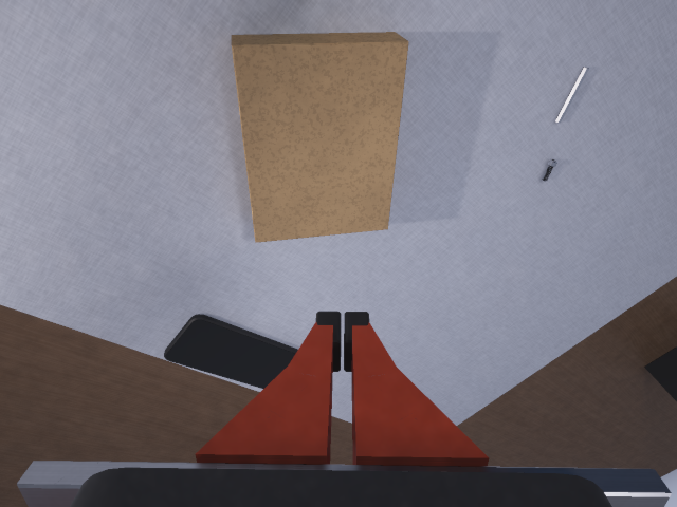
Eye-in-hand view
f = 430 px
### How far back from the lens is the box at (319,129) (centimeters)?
31cm.

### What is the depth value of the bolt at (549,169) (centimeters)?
41cm.

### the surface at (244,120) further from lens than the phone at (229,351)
Nope.

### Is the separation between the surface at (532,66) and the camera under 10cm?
Nope.

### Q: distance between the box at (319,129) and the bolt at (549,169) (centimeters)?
24cm.

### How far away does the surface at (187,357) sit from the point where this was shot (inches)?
18in.

